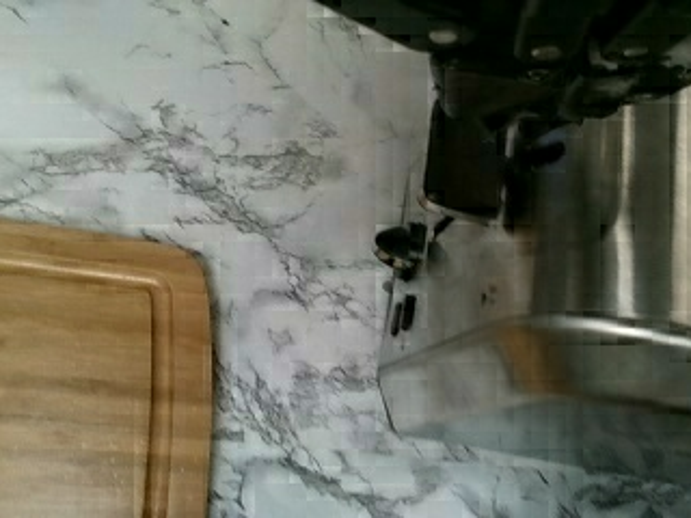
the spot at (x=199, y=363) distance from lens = 310 millimeters.
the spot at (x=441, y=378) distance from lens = 248 millimeters.
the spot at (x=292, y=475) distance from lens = 323 millimeters.
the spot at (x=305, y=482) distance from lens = 323 millimeters.
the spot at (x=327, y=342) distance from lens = 345 millimeters.
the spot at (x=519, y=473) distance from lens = 348 millimeters.
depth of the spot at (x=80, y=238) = 314 millimeters.
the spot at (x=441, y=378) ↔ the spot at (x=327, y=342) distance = 107 millimeters.
